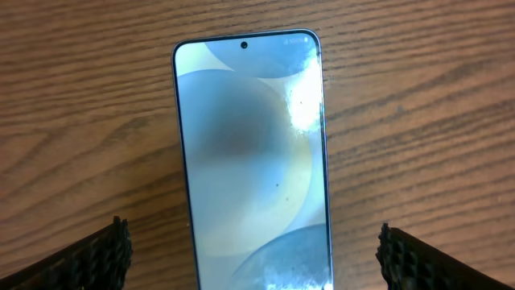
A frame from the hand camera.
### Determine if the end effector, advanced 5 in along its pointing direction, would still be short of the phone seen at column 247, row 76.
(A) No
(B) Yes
(A) No

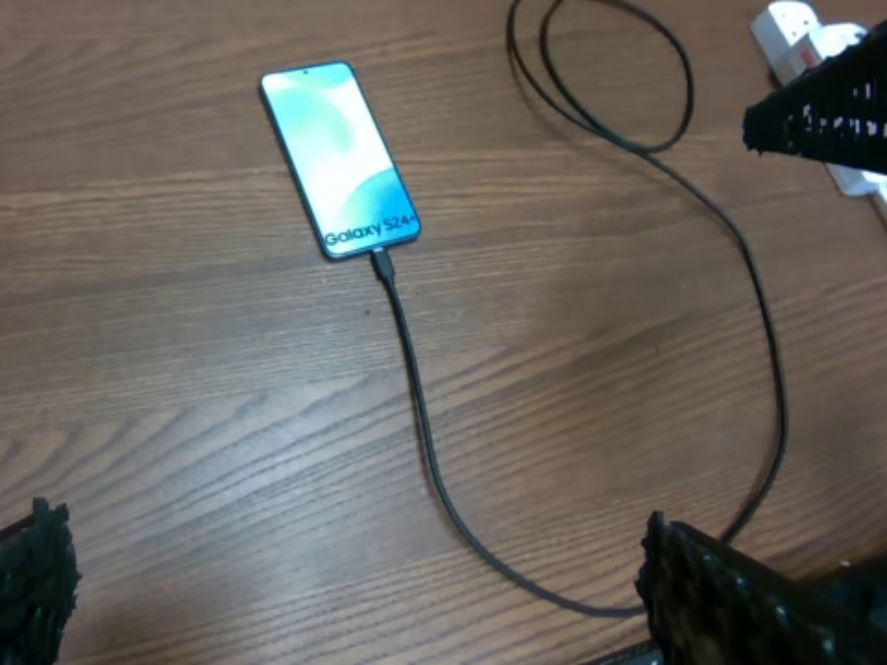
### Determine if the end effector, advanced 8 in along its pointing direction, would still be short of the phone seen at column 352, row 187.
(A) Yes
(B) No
(A) Yes

